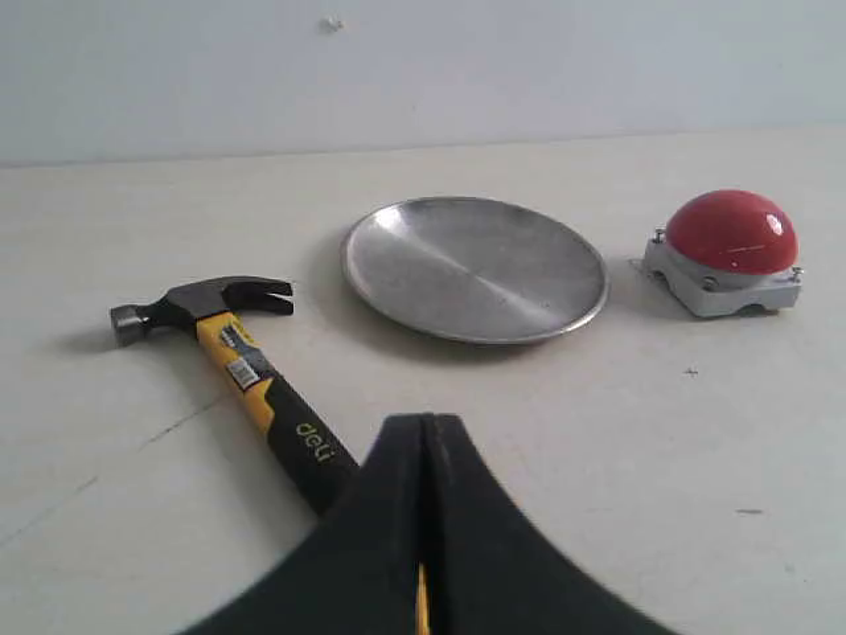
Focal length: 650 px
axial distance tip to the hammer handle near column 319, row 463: 6 inches
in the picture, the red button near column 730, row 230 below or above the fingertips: above
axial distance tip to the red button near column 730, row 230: 14 inches
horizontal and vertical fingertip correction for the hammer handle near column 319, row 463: left 2 inches, down 5 inches
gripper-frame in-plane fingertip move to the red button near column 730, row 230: right 9 inches, down 2 inches
